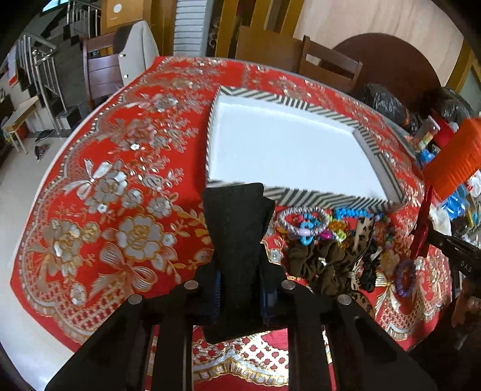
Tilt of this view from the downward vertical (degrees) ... 35
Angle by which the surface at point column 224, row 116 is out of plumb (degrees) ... 87
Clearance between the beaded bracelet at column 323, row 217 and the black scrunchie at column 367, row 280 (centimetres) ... 5.6
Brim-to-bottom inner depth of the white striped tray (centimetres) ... 3.4
